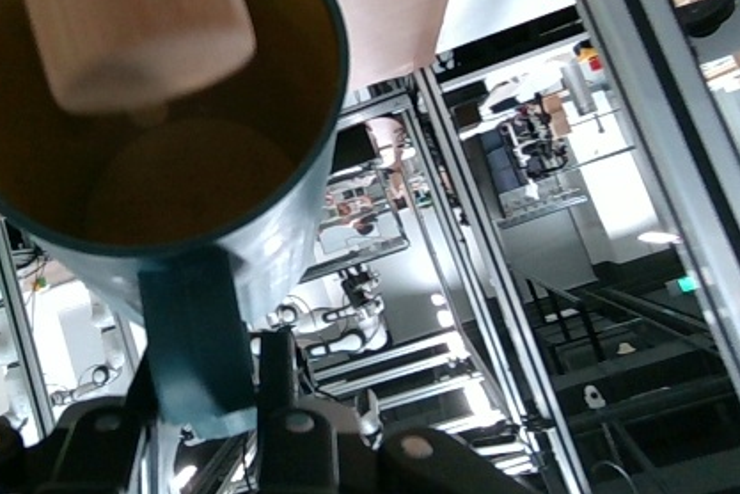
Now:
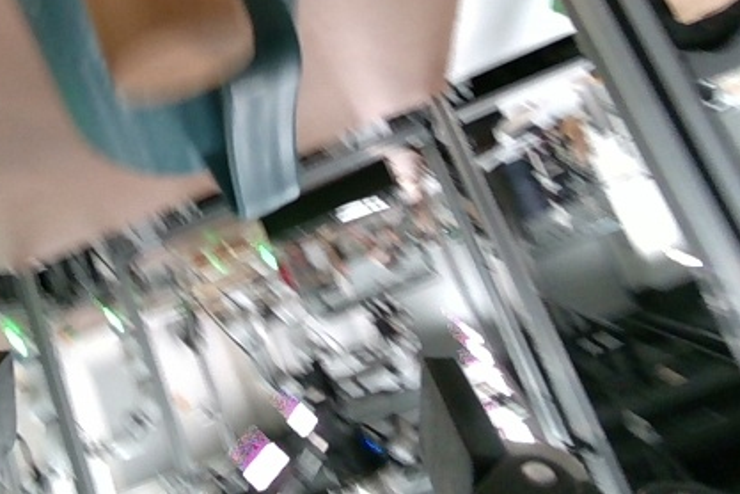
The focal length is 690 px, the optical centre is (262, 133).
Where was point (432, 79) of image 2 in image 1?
[419, 49]
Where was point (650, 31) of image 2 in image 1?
[662, 20]
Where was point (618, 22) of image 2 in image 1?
[630, 9]
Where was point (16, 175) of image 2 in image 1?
out of view
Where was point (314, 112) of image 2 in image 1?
hidden
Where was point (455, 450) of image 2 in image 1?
on the gripper
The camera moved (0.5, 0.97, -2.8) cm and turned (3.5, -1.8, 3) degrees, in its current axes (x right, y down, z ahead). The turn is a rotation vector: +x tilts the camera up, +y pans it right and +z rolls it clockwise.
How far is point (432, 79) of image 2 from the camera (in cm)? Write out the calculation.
Same point in image 1: (419, 49)
Lens distortion: small
Without the rotation = (419, 49) rotated by (-3.5, 1.8, -3) degrees = (437, 82)
Parallax in x = 437 - 432 = 5 px, too small to triangulate
Estimated depth: about 152.2 cm
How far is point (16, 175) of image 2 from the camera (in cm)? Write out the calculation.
Same point in image 1: out of view, so can't triangulate
Estimated depth: about 108.3 cm
